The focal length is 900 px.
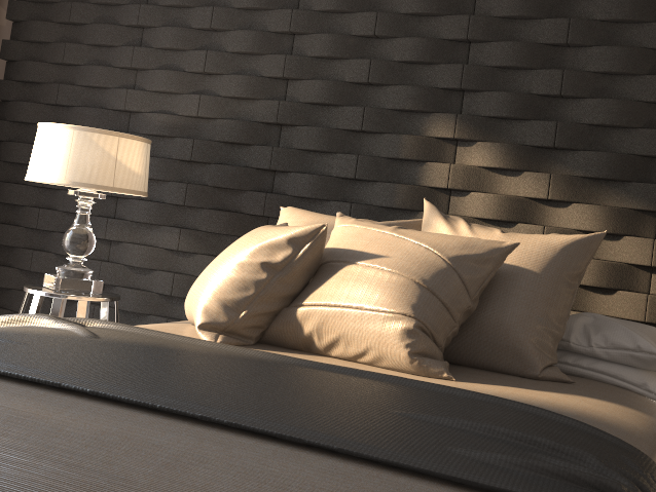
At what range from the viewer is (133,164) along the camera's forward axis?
355 cm

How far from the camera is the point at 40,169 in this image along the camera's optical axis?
3.48 meters

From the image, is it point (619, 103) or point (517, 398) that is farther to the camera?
point (619, 103)

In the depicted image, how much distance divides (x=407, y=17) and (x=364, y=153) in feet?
1.91

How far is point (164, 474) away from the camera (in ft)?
4.98

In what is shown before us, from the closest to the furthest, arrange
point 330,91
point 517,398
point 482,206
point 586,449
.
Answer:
point 586,449 → point 517,398 → point 482,206 → point 330,91

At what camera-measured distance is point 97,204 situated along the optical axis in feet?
14.0

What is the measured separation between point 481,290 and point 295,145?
1.44 meters

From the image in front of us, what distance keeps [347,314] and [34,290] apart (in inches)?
60.2

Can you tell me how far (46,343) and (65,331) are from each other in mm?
215

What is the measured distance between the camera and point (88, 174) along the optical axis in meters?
3.45

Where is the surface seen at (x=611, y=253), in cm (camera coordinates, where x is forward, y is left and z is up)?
(325, -104, -3)

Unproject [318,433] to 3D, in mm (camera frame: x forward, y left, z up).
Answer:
(1619, 15, -328)

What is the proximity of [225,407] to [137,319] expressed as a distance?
2.51 metres

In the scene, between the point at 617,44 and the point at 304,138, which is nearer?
the point at 617,44

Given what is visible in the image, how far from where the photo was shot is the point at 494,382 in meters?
2.45

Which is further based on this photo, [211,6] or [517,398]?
[211,6]

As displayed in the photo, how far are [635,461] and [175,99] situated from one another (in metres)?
2.86

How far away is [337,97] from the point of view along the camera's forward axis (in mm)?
3740

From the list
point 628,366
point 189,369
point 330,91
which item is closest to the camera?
point 189,369

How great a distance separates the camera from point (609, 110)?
3240 millimetres

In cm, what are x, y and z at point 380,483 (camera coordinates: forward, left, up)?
(148, -9, -38)

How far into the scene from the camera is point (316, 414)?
1.74 m
